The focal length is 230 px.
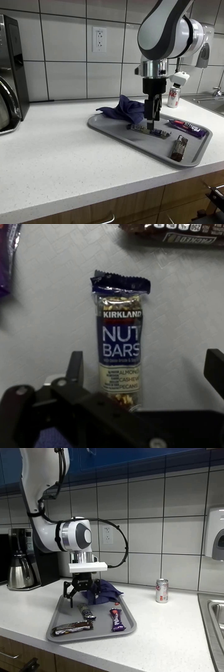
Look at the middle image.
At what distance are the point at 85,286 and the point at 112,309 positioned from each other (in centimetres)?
3.1

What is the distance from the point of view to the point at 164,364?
0.21 metres

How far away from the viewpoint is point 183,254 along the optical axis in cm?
19.0

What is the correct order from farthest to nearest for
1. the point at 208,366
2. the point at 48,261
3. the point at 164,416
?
1. the point at 48,261
2. the point at 208,366
3. the point at 164,416

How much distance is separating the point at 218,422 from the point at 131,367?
10.1 cm

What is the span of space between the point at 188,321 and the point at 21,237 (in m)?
0.15

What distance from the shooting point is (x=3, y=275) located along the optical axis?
157 millimetres

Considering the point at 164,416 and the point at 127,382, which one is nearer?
the point at 164,416

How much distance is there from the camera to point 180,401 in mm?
216

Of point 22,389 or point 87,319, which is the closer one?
point 22,389

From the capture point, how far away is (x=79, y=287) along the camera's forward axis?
0.611 ft

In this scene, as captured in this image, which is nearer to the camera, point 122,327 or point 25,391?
point 25,391

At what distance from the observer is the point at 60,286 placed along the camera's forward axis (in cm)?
18.5

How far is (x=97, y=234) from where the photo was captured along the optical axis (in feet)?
0.59

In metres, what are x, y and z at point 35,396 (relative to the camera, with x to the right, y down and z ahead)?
(-0.037, 0.029, 0.108)

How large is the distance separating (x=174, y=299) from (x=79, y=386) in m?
0.13

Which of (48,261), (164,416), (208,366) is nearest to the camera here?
(164,416)

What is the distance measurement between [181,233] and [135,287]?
0.05 meters

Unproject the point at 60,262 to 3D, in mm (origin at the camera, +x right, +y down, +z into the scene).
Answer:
(-42, -59, 181)

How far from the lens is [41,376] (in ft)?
0.65

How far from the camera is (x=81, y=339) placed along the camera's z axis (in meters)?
0.20

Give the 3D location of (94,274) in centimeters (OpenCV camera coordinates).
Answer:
(-1.5, -5.1, 18.6)

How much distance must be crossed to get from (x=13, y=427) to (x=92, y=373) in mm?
122
